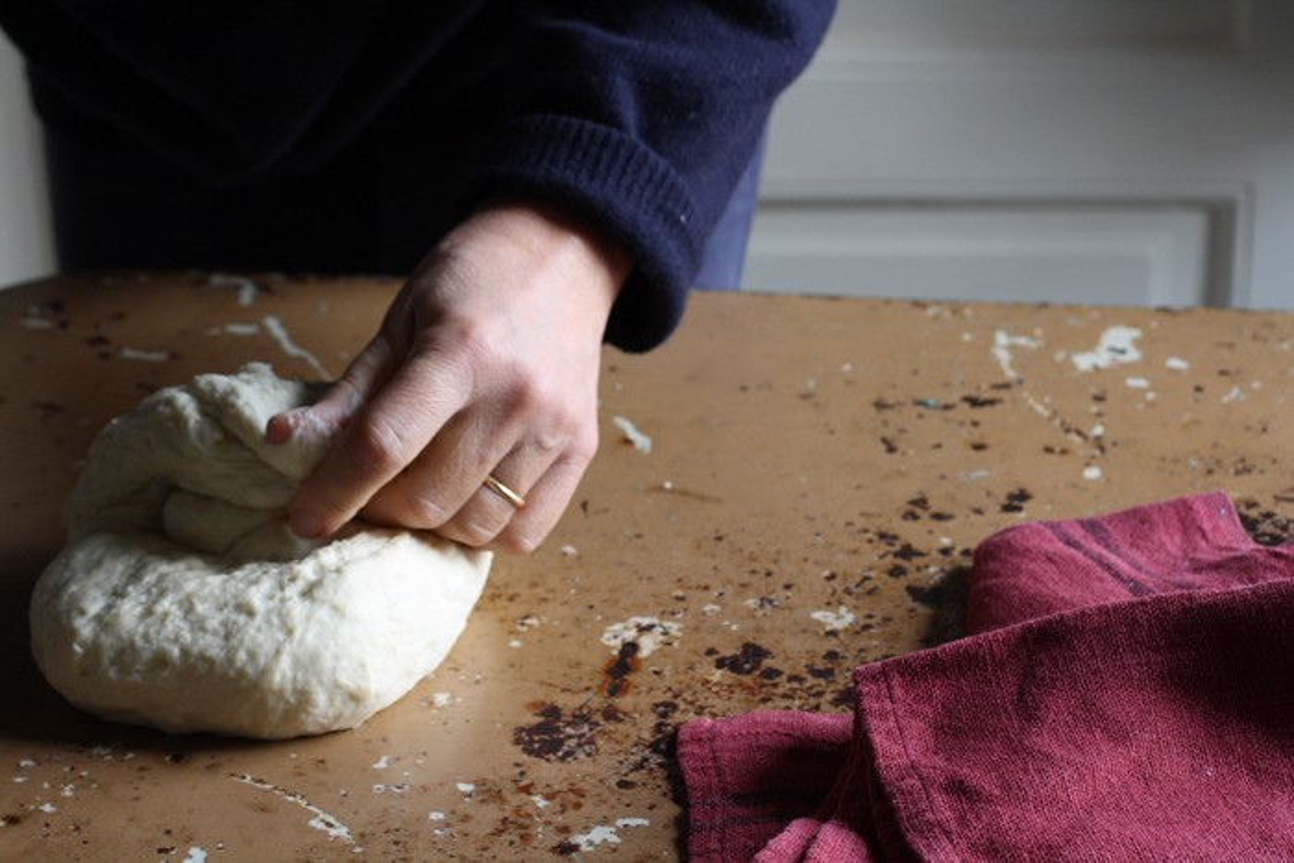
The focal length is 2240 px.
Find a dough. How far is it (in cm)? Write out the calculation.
Location: (233, 579)
Endpoints: (67, 523), (448, 645)
Size in pixels = sqrt((448 - 67)^2 + (645 - 523)^2) = 400 px
Physical size ≈ 16.5 cm
Depth = focal length * physical size / size in pixels = 2240 * 16.5 / 400 = 92.4 cm
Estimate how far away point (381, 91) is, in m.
1.192
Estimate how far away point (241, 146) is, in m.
1.223
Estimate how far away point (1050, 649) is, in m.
0.851
